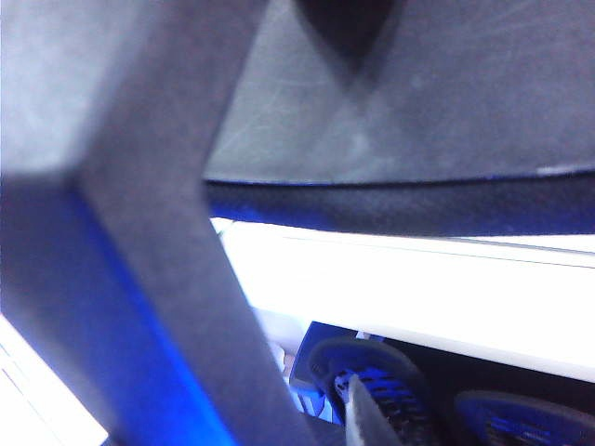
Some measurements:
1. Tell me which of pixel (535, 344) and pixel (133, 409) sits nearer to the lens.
pixel (133, 409)
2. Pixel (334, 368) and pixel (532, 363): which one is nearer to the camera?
pixel (532, 363)
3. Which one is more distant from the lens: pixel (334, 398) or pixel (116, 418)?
pixel (334, 398)
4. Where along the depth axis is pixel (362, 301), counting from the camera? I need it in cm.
approx. 67.6 cm
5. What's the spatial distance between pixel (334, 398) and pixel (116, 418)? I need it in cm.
approx. 62.0 cm
